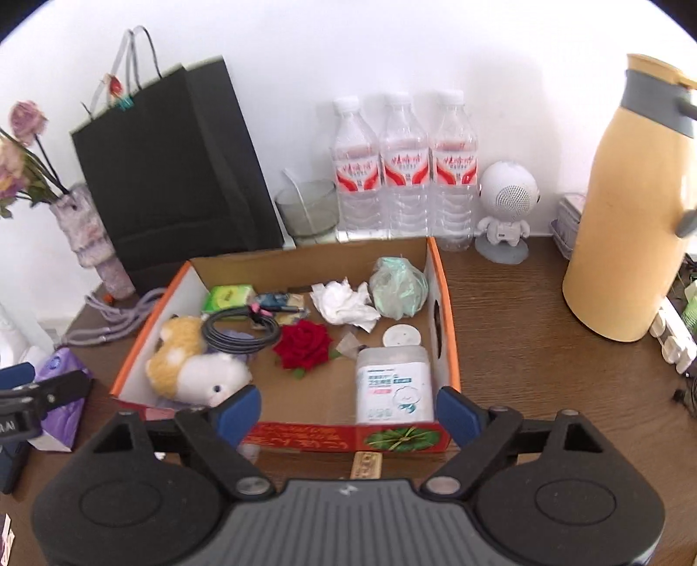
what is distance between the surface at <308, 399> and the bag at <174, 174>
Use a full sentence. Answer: A string stretched from the surface at <308, 399> to the bag at <174, 174> would measure 31.4cm.
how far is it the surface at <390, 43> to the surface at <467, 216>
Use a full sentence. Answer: distance from the surface at <390, 43> to the surface at <467, 216> is roughly 25.4cm
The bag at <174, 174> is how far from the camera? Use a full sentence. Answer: From where the picture was taken, the bag at <174, 174> is about 33.4cm away.
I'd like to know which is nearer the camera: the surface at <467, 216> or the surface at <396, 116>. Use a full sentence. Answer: Comparing the surface at <467, 216> and the surface at <396, 116>, the smaller distance from the camera belongs to the surface at <396, 116>.
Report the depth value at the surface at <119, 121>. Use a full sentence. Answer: The depth at the surface at <119, 121> is 28.4cm.
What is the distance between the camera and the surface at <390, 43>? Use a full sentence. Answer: Relative to the camera, the surface at <390, 43> sits at a depth of 29.3cm.
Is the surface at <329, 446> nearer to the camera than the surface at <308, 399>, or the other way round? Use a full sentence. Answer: In the comparison between the surface at <308, 399> and the surface at <329, 446>, the closer to the camera is the surface at <329, 446>.
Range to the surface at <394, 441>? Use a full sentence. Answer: The camera sees the surface at <394, 441> at a depth of 23.7cm.
